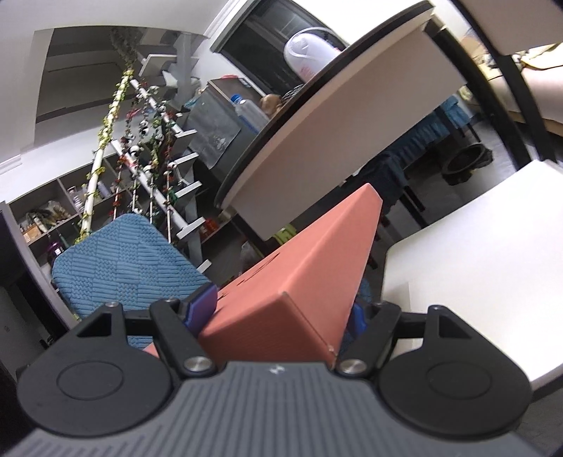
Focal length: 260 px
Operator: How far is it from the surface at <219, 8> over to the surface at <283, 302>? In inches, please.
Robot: 114.9
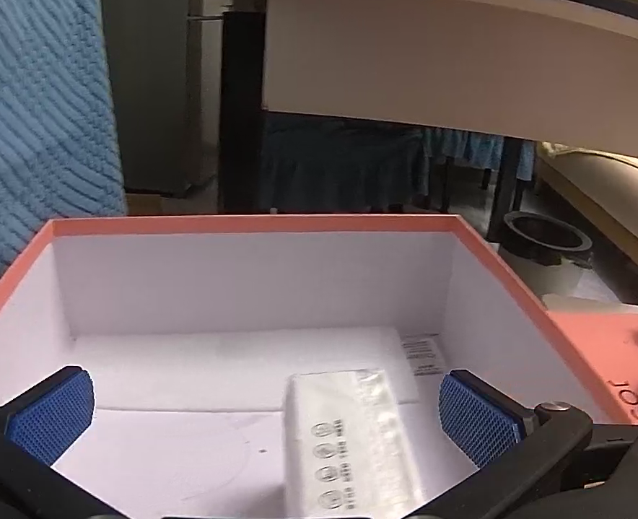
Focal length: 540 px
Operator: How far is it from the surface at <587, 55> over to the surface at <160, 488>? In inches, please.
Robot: 24.5
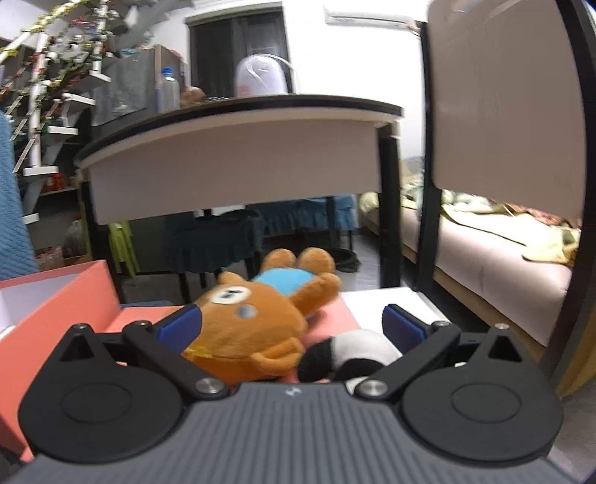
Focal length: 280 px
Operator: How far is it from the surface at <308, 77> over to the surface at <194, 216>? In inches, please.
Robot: 62.2
